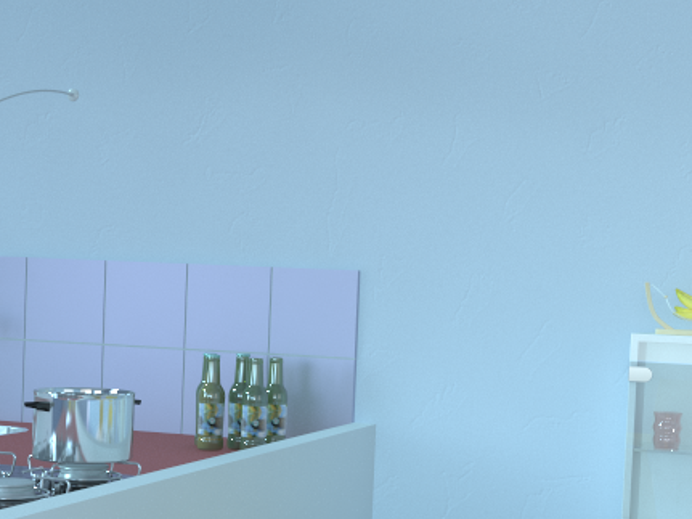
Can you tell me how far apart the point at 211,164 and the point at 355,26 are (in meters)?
0.43

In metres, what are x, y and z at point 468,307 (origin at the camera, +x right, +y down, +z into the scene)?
(0.25, 0.10, 2.93)

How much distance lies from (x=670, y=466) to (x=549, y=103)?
775 mm

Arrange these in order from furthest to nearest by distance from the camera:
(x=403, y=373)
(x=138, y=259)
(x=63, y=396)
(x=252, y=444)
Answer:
(x=138, y=259)
(x=403, y=373)
(x=252, y=444)
(x=63, y=396)

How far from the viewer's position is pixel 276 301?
3050mm

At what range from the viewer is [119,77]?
3.20 m

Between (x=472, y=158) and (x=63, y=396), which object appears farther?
(x=472, y=158)

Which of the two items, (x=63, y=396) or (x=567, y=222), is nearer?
(x=63, y=396)

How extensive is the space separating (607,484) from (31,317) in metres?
1.34

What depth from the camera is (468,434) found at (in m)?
2.92

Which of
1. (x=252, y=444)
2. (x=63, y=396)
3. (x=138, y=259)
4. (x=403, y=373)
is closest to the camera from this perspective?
(x=63, y=396)

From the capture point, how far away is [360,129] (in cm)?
302

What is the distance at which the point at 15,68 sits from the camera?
3.28 meters

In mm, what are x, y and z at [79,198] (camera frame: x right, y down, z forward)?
(-591, -133, 3223)

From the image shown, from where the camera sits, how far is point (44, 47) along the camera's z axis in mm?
3260

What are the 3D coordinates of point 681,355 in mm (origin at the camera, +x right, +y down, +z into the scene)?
(629, 180, 2635)

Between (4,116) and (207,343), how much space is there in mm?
713

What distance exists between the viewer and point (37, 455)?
2.21 metres

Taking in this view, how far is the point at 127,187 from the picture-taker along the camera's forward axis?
3185 millimetres

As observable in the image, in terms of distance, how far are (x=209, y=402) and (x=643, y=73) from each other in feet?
3.54

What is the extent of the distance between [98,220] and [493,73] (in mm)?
940

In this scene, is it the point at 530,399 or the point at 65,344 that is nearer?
the point at 530,399

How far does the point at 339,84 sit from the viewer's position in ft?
9.96
